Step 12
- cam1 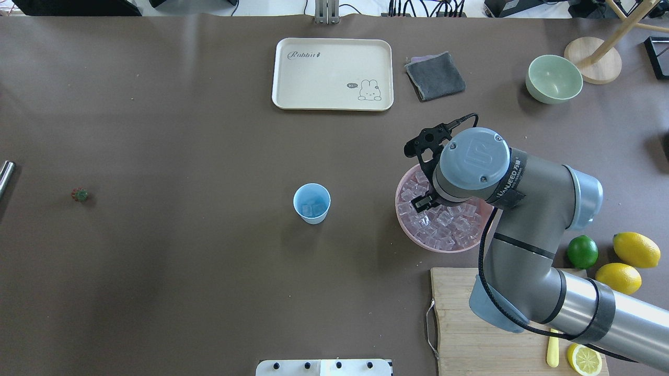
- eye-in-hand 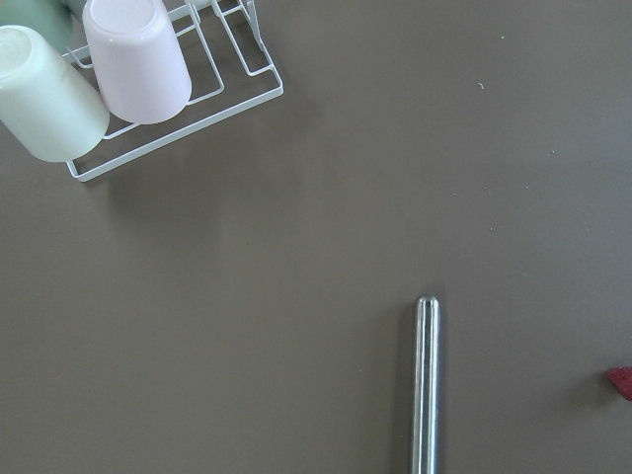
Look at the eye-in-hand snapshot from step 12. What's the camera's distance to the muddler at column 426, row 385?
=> ~41.8 centimeters
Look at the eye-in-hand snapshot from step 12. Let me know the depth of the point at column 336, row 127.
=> ~47.5 centimeters
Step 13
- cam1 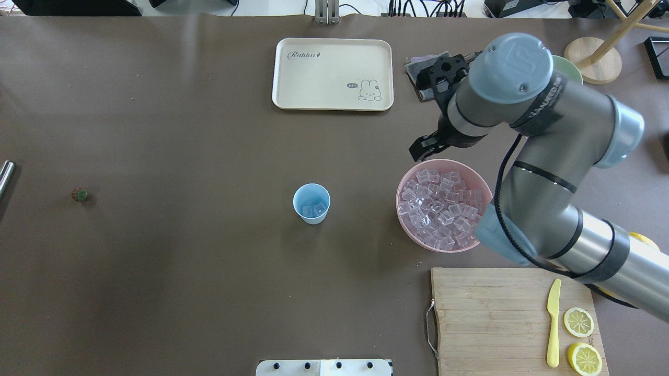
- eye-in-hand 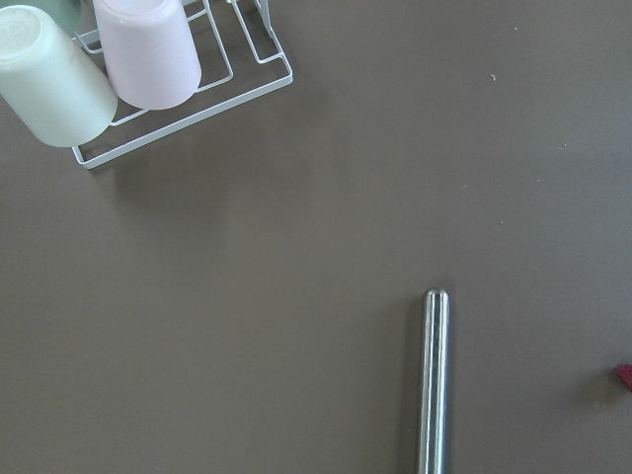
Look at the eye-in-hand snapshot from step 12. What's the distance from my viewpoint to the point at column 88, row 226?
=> ~45.2 centimeters
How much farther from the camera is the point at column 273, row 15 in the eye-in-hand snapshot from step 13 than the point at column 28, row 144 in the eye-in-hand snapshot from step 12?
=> 10.9 centimeters
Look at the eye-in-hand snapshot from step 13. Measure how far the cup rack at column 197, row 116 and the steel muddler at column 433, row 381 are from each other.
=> ~33.2 centimeters
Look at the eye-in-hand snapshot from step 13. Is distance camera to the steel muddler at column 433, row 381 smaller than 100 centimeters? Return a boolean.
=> true
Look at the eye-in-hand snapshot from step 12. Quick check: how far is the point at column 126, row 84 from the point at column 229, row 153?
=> ~13.6 centimeters
